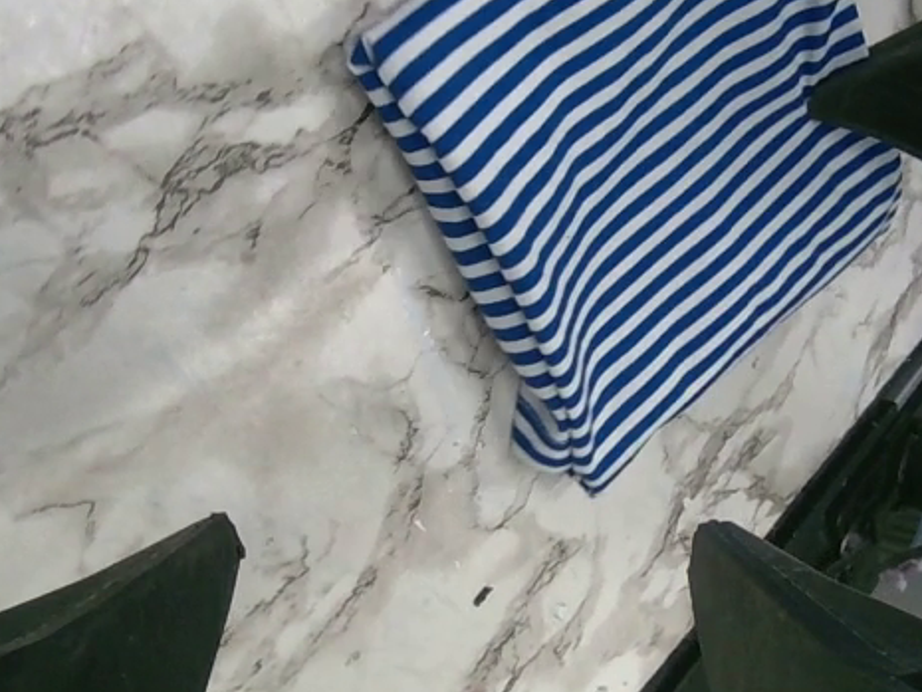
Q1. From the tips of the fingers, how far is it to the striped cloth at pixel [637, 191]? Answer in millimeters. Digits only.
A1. 181

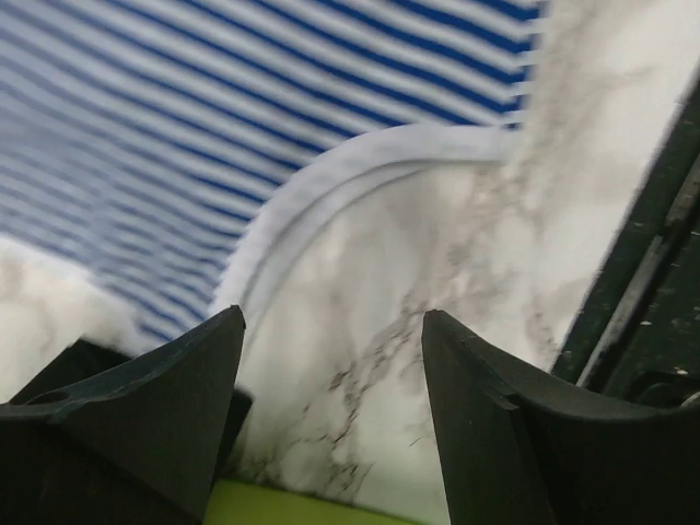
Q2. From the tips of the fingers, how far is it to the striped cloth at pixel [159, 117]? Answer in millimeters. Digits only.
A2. 111

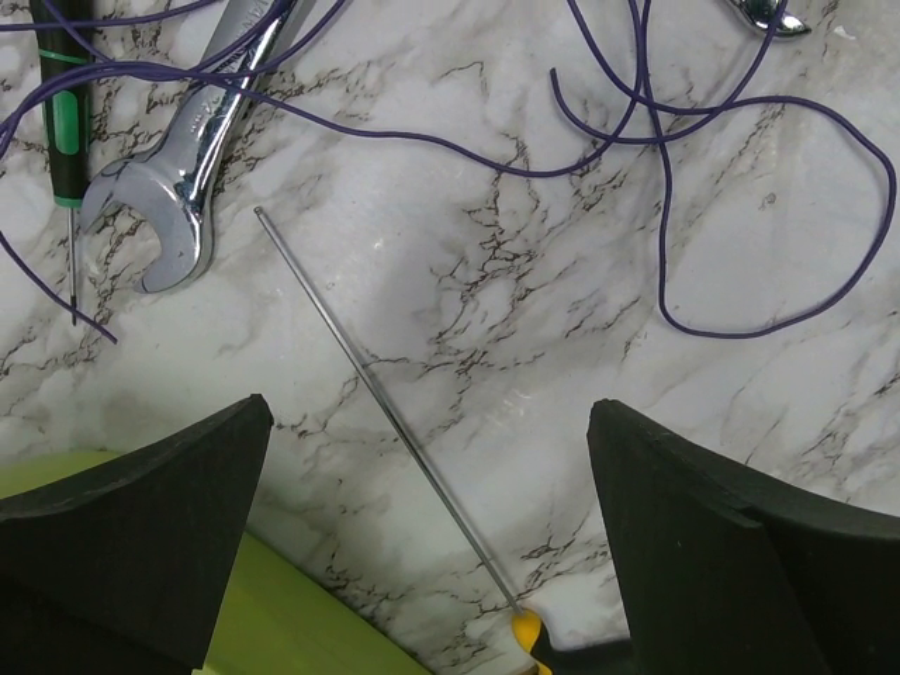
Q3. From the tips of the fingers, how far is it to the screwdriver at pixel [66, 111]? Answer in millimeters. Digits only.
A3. 163

